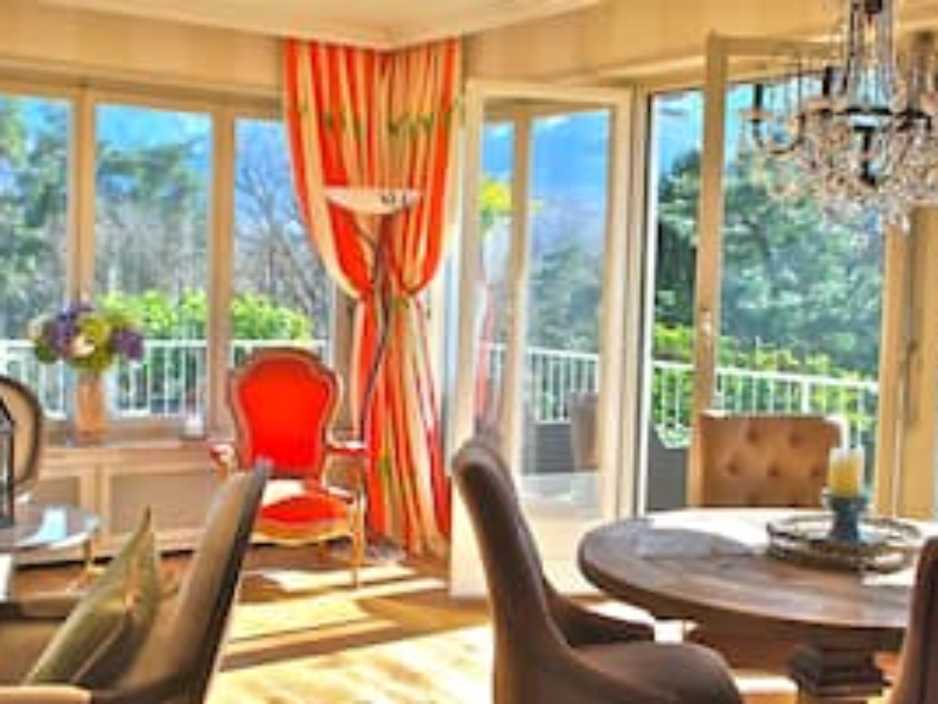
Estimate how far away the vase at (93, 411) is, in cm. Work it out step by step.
Edge pixels: (90, 371), (90, 443)
True size ≈ 31.8 cm
Size in the image = 443 − 371 = 72 px
Focal length ≈ 1340 px
Depth = focal length × true size / size in the image = 1340 × 31.8 / 72 = 591.8 cm
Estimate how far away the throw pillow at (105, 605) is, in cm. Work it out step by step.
Edge pixels: (149, 511), (27, 682)
True size ≈ 40.9 cm
Size in the image = √((149 − 27)² + (682 − 511)²) = 210 px
Depth = focal length × true size / size in the image = 1340 × 40.9 / 210 = 261.0 cm
